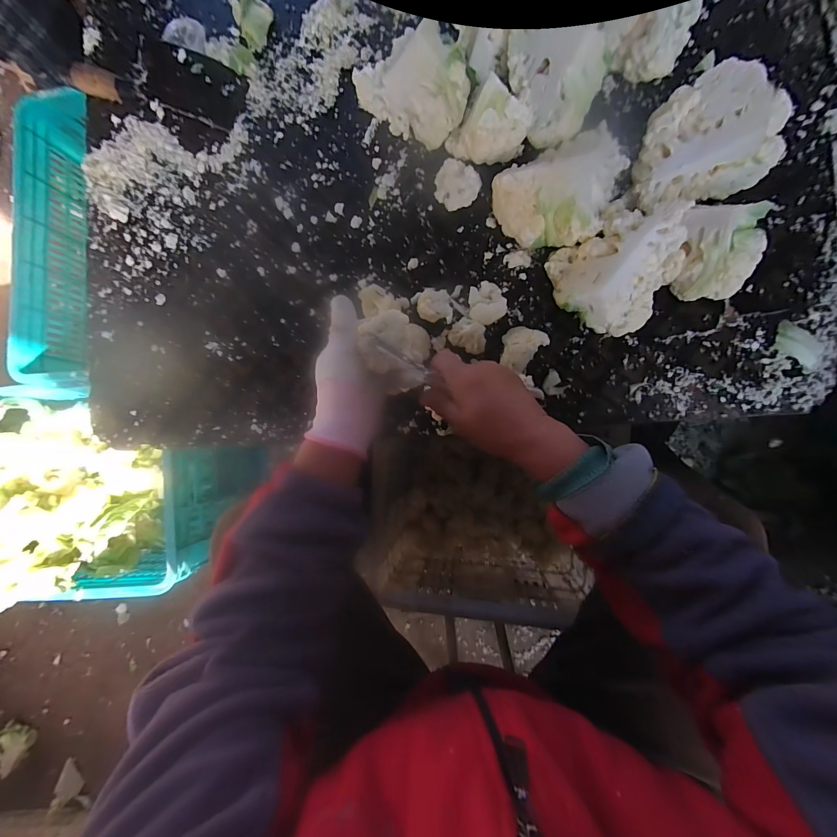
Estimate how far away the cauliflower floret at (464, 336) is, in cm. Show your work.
Edges: (448, 330), (485, 348)
Real size: about 4.7 cm
Apparent size = sqrt((485 - 448)^2 + (348 - 330)^2) = 41 px
Focal length: about 350 px
Distance from the camera = focal length * real size / apparent size = 350 * 4.7 / 41 = 40.1 cm
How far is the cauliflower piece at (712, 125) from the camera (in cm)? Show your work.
Edges: (634, 193), (789, 95)
Real size: about 18.4 cm
Apparent size = sqrt((789 - 634)^2 + (193 - 95)^2) = 183 px
Distance from the camera = focal length * real size / apparent size = 350 * 18.4 / 183 = 35.2 cm
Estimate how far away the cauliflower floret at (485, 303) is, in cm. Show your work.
Edges: (485, 280), (485, 326)
Real size: about 5.2 cm
Apparent size = 326 - 280 = 46 px
Distance from the camera = focal length * real size / apparent size = 350 * 5.2 / 46 = 39.6 cm
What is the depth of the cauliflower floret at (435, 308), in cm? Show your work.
Edges: (412, 301), (452, 301)
Real size: about 4.6 cm
Apparent size = 452 - 412 = 40 px
Distance from the camera = focal length * real size / apparent size = 350 * 4.6 / 40 = 40.2 cm
